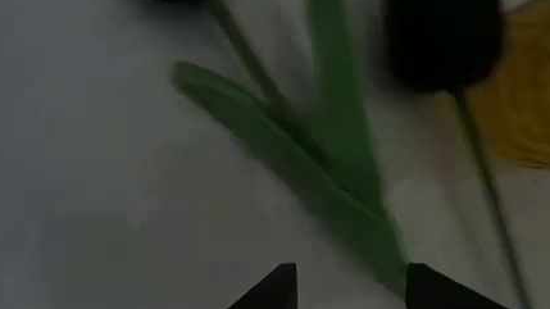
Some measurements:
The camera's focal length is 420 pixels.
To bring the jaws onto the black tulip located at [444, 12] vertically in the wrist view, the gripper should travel 7 centimetres up.
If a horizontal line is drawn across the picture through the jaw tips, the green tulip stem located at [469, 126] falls above it.
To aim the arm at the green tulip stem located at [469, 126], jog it 4 centimetres to the right and 3 centimetres up.
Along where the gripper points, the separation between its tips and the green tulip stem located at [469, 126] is 4 centimetres.
